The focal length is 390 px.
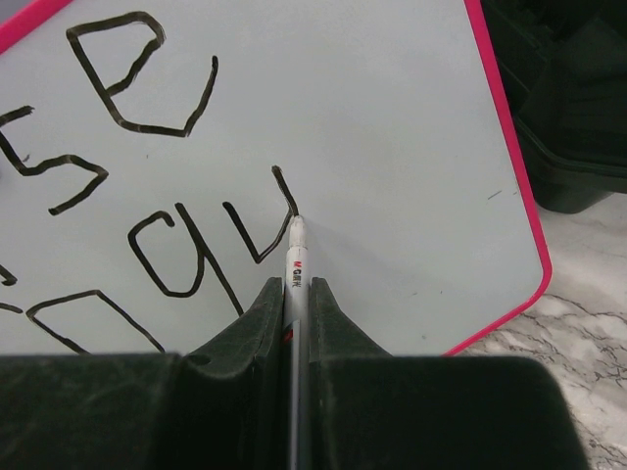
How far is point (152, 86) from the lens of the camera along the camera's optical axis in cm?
14.6

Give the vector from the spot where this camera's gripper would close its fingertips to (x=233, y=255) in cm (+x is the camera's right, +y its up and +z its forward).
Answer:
(-3.4, 1.1, 4.0)

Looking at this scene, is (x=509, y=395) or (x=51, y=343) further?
(x=51, y=343)

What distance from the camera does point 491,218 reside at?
21.7 centimetres

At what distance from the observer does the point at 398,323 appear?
239mm

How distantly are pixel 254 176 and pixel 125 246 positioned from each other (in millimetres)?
67

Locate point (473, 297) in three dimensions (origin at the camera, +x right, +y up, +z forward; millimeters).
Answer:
(100, -38, 243)

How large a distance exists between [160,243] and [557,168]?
208 mm

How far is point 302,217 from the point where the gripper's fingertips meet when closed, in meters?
0.048

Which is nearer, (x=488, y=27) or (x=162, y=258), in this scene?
(x=162, y=258)

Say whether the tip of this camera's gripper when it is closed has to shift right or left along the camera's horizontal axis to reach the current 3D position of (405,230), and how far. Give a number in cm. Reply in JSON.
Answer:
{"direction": "right", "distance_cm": 5.4}

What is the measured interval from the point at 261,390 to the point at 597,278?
0.957 ft

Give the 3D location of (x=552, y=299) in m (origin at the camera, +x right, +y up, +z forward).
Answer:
(0.172, -0.045, 0.279)

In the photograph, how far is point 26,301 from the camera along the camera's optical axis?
0.175m

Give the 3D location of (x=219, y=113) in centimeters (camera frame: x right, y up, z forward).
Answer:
(-3.9, 5.1, 15.7)

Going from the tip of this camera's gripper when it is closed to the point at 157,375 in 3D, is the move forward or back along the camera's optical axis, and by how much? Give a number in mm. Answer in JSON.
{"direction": "back", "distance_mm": 113}

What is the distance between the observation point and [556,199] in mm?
272

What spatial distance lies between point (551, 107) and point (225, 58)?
157mm

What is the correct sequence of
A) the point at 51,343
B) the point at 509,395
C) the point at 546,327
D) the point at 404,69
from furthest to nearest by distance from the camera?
the point at 546,327 > the point at 51,343 > the point at 404,69 > the point at 509,395

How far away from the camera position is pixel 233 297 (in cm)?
20.1

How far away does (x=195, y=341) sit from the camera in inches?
8.23

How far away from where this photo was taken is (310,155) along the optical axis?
174 mm

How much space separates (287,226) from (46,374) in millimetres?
156

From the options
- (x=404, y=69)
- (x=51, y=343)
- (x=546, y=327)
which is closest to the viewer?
(x=404, y=69)

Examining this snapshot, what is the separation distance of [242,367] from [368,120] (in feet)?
0.440

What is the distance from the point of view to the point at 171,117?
15.3 cm

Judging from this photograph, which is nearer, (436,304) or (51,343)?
(51,343)
